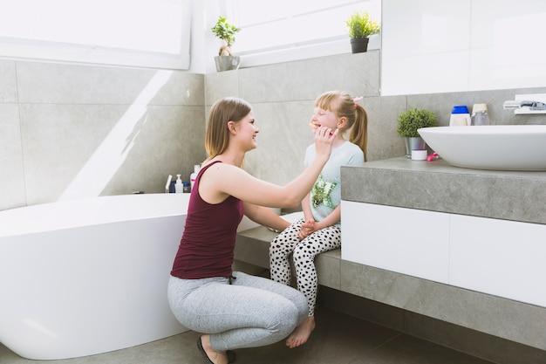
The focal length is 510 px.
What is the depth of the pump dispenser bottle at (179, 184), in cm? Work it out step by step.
Endpoints: (179, 174), (179, 193)
Real size ≈ 12.8 cm
Size in pixels = 193 - 174 = 19 px
Depth = focal length * real size / size in pixels = 510 * 12.8 / 19 = 343.6 cm
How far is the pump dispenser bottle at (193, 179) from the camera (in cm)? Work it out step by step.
Endpoints: (200, 165), (190, 191)
Real size ≈ 18.6 cm
Size in pixels = sqrt((200 - 190)^2 + (191 - 165)^2) = 28 px
Depth = focal length * real size / size in pixels = 510 * 18.6 / 28 = 338.8 cm
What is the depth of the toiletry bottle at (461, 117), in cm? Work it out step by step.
Endpoints: (450, 116), (470, 116)
Real size ≈ 8.6 cm
Size in pixels = 470 - 450 = 20 px
Depth = focal length * real size / size in pixels = 510 * 8.6 / 20 = 219.3 cm
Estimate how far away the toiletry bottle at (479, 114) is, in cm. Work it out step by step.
Endpoints: (480, 103), (480, 125)
Real size ≈ 9.1 cm
Size in pixels = 125 - 103 = 22 px
Depth = focal length * real size / size in pixels = 510 * 9.1 / 22 = 211.0 cm
